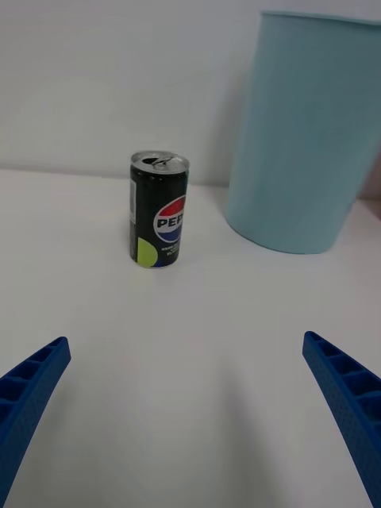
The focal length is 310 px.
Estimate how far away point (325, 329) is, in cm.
27.3
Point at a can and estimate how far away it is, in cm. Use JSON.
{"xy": [159, 210], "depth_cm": 27.4}
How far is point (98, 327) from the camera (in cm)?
24.5
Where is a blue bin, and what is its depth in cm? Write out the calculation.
Pixel: (309, 134)
Edge pixels: (287, 252), (333, 17)
Size in pixels = sqrt((333 - 287)^2 + (252 - 17)^2) = 239 px
Real size ≈ 22.0 cm
Distance = focal length * real size / size in pixels = 310 * 22.0 / 239 = 28.5 cm
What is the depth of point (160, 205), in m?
0.271
